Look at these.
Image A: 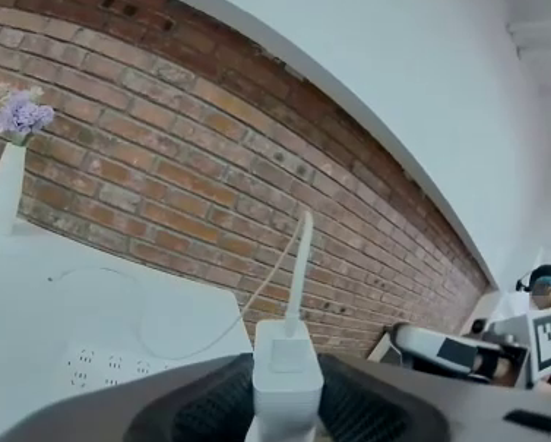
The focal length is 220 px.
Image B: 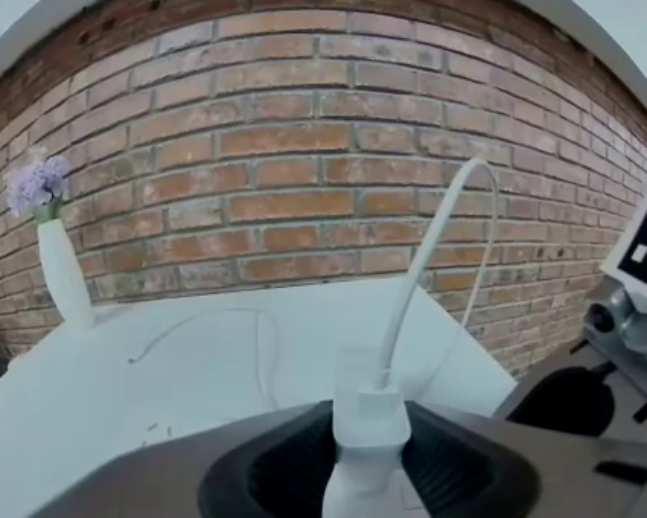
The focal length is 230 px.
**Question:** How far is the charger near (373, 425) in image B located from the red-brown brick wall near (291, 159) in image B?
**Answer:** 16.7 in

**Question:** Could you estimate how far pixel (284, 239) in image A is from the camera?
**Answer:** 29.2 in

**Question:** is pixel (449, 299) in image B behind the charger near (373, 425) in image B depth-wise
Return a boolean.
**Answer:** True

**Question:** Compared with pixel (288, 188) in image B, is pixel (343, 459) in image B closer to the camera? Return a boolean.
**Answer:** True

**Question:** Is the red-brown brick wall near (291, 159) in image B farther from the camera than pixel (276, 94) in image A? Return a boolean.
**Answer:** False

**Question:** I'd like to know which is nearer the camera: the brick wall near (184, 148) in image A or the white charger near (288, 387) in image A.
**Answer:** The white charger

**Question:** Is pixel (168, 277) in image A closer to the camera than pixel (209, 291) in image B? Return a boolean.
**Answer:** False

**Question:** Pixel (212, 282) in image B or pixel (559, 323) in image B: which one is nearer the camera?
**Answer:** Pixel (212, 282) in image B

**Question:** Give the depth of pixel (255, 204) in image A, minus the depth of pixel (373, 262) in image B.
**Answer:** 8.2 in

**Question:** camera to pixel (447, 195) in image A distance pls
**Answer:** 31.3 in

